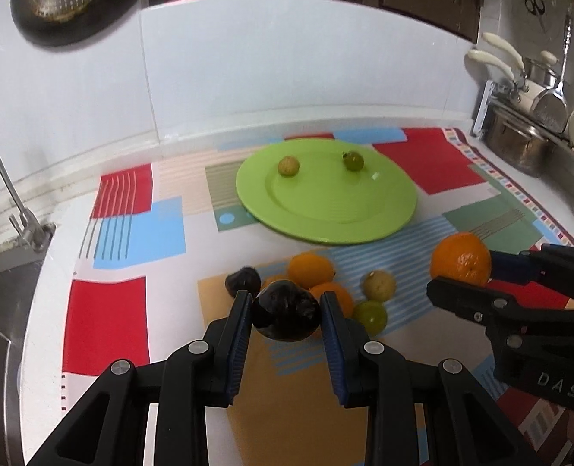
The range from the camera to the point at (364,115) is 424 mm.
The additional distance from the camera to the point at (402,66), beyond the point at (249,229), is 114 mm.
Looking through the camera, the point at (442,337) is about 182 mm away.
